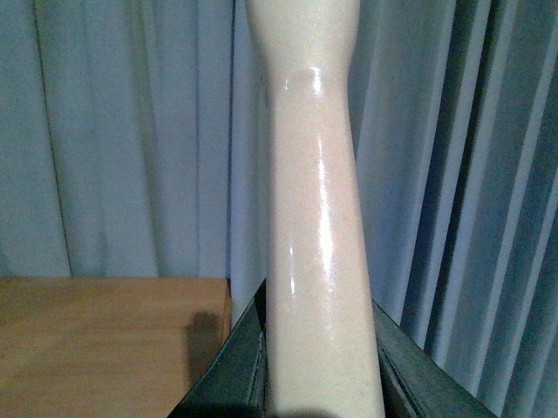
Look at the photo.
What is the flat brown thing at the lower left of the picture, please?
A wooden-looking surface
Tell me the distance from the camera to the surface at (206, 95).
67.0 cm.
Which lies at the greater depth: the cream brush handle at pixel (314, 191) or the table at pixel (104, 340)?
The table.
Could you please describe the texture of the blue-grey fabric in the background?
Long vertical folds
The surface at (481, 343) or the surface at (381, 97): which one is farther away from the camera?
The surface at (481, 343).
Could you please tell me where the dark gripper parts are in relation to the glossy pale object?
The dark gripper parts are on either side of the lower end of the pale object.
